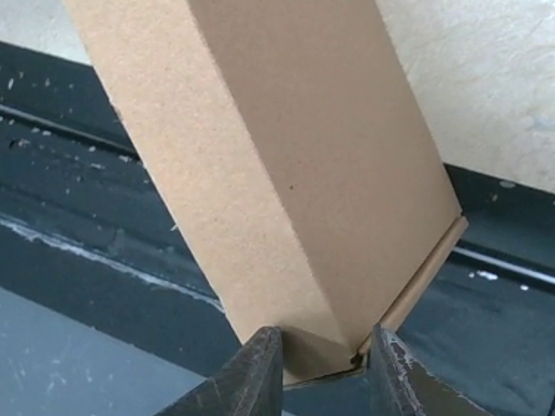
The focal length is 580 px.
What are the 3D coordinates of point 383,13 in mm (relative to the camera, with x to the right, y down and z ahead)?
(44, -80, 245)

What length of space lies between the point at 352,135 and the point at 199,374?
0.200 meters

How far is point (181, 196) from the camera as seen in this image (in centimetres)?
14.8

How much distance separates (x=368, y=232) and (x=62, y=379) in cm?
29.0

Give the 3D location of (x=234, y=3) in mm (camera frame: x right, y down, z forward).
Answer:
(-10, -50, 151)

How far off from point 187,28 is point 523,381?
8.28 inches

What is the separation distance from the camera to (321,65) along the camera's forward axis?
0.179 m

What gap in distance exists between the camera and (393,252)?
0.178m

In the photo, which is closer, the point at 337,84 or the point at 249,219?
the point at 249,219

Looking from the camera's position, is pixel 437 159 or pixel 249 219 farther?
pixel 437 159

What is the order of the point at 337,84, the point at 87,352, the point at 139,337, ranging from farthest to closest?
the point at 87,352 → the point at 139,337 → the point at 337,84

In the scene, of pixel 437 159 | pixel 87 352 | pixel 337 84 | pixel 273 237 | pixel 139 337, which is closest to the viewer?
pixel 273 237

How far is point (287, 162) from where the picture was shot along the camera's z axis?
0.483ft

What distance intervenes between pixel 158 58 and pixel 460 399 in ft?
0.330

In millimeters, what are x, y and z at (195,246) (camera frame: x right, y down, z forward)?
(-21, 10, 150)

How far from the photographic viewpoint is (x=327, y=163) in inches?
6.42

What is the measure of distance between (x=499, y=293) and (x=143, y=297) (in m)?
0.194

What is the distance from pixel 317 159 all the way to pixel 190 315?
18.6 cm

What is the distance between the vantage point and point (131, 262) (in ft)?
1.085

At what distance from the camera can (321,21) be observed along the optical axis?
189 millimetres

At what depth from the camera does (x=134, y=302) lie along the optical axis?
1.100 ft

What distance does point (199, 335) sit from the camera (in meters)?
0.321

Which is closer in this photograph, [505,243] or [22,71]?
[505,243]
